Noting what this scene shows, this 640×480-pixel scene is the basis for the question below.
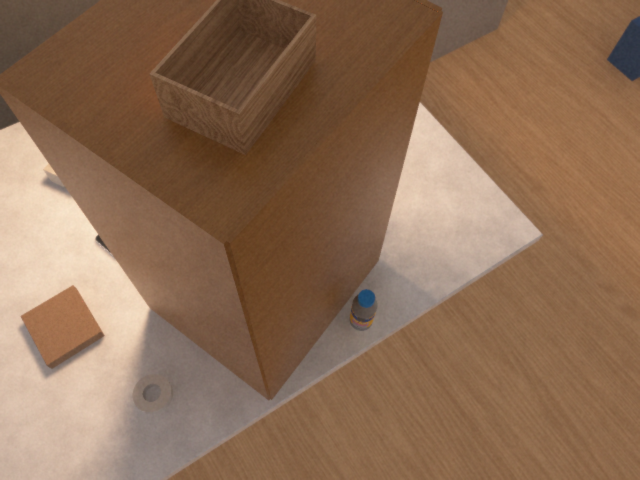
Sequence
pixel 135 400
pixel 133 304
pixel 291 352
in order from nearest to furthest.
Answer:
pixel 291 352
pixel 135 400
pixel 133 304

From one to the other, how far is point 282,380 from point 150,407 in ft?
0.773

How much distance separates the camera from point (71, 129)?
523 mm

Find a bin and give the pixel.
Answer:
(235, 68)

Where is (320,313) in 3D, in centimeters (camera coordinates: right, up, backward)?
(0.1, -12.4, -95.5)

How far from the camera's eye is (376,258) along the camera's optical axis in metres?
1.118

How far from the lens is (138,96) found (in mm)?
544

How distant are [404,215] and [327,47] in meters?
0.667

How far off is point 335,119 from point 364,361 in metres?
1.305

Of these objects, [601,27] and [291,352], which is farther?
[601,27]

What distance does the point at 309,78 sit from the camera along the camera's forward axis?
0.558 meters

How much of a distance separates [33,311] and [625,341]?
65.98 inches

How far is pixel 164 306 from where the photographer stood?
3.139ft

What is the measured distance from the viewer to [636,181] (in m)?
2.068

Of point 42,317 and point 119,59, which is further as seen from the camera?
point 42,317

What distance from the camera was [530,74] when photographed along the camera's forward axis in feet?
7.545

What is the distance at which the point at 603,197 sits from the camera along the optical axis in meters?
2.033

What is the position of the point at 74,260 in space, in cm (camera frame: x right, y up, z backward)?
(-49.5, -4.1, -114.3)
